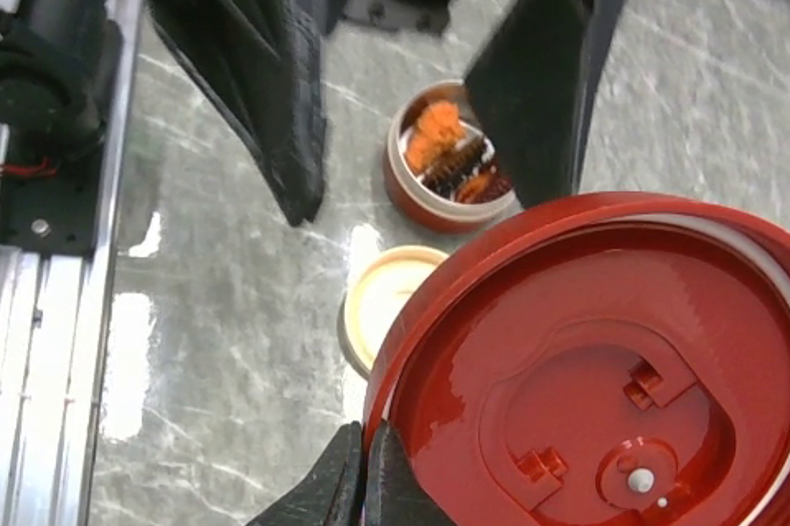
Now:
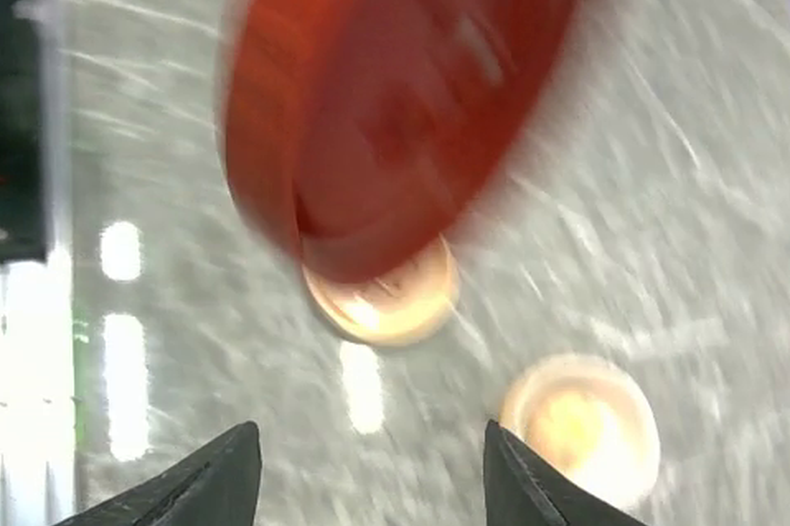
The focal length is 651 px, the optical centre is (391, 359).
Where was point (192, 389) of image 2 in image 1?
[212, 411]
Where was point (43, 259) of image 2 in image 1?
[88, 260]
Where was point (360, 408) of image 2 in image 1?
hidden
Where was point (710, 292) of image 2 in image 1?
hidden
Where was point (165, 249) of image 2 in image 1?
[206, 266]
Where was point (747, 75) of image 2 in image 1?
out of view
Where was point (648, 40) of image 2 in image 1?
[707, 128]
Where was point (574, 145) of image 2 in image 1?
hidden
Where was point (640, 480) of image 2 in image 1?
out of view
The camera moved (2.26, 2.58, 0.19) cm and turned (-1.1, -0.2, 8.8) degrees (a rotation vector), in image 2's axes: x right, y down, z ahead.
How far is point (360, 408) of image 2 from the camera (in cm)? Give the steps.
Match in image 1: hidden, so can't triangulate
Estimated depth ≈ 50.2 cm
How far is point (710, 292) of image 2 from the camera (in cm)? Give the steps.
Match in image 1: hidden, so can't triangulate
Estimated depth ≈ 57.6 cm
